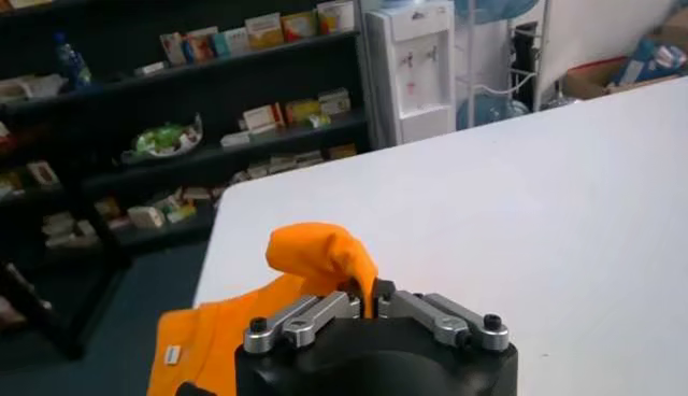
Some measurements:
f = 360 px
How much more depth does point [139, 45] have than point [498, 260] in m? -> 1.16
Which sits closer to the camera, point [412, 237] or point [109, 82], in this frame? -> point [412, 237]
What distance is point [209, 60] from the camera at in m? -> 1.47
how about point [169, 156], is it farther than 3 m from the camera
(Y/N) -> N.
